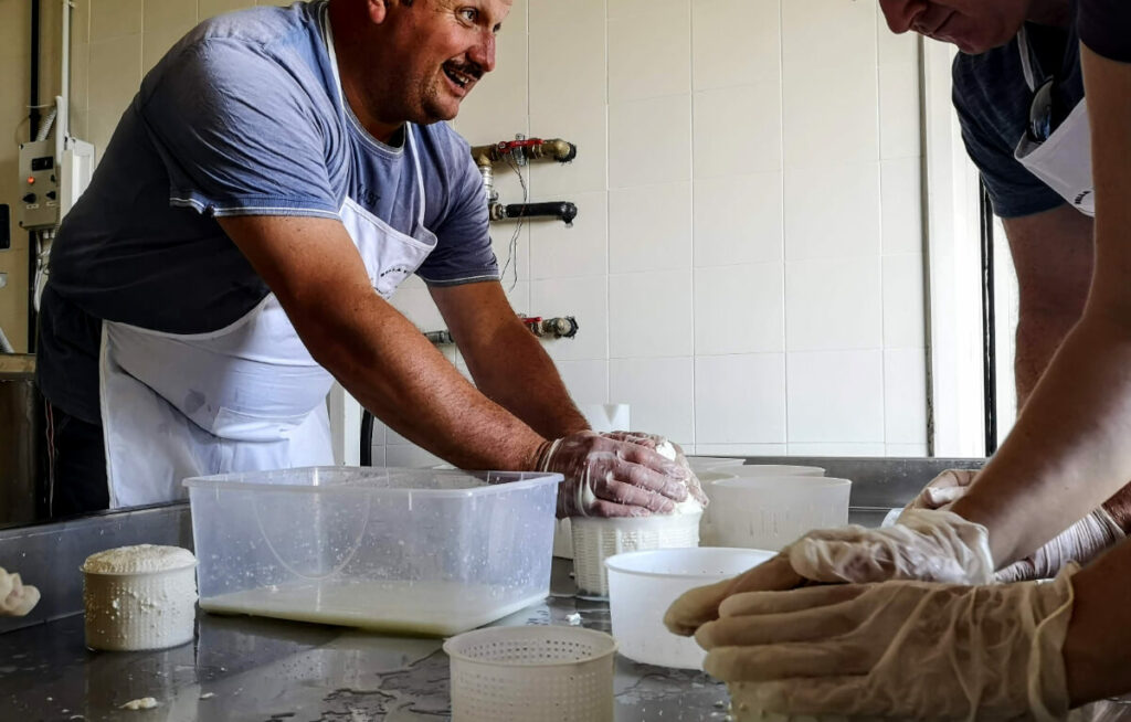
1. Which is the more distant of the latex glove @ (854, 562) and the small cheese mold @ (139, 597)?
small cheese mold
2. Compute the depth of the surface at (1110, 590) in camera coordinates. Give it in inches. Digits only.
32.5
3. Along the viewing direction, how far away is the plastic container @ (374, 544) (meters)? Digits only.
1.163
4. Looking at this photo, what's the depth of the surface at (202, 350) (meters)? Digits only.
1.576
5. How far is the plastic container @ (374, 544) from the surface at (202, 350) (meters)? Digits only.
0.525
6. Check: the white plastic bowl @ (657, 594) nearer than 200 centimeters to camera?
yes
